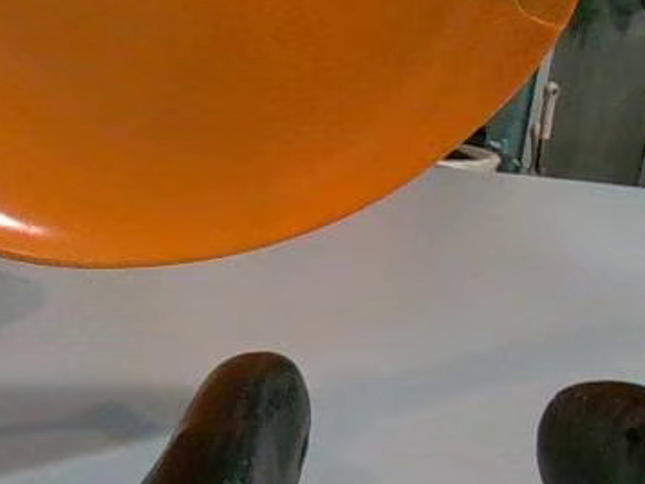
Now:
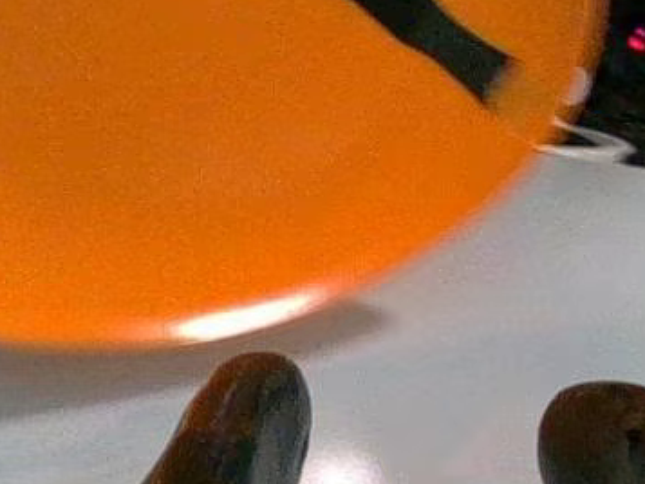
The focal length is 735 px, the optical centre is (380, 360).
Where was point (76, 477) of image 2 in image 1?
[466, 427]
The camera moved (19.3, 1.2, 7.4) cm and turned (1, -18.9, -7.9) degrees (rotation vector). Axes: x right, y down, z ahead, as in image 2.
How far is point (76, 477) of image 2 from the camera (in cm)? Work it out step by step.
Same point in image 1: (466, 427)
Lens distortion: small
Without the rotation = (466, 427) rotated by (-1, 18.9, 7.9) degrees = (719, 478)
Disparity in x = 719 - 76 = 643 px
Pixels from centre = 719 - 380 = 339 px
Depth = (focal length * move right - pixels from centre * move ahead) / disparity = (735 * 19.3 - 339 * 7.4) / 643 = (14185.5 - 2508.6) / 643 = 11676.9 / 643 = 18.2 cm
